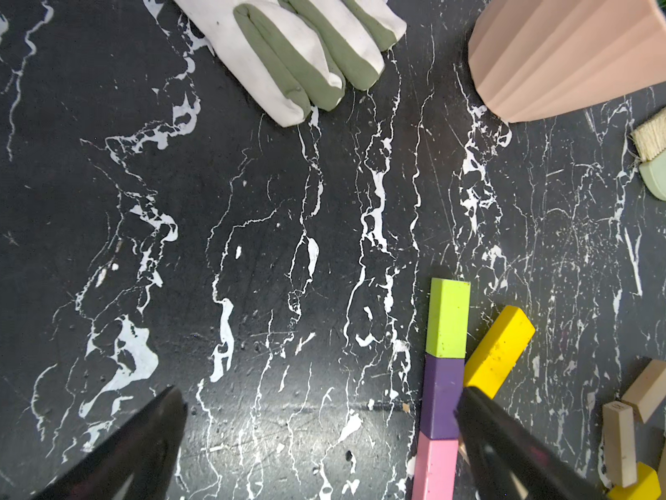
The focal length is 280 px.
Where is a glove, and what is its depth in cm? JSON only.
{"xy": [266, 37], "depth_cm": 20.1}
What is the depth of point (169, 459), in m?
0.082
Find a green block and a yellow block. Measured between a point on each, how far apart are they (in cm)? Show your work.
Green block: pixel (449, 301), depth ≈ 23.3 cm
Yellow block: pixel (502, 346), depth ≈ 25.0 cm
Gap in the image plane ≈ 6.8 cm
Depth gap = 25.0 − 23.3 = 1.7 cm
Total distance = √(gap in the image plane² + depth gap²) = √(6.8² + 1.7²) = 7.0 cm
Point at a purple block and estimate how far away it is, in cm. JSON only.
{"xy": [443, 372], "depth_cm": 22.9}
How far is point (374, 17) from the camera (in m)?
0.223
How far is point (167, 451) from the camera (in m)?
0.079
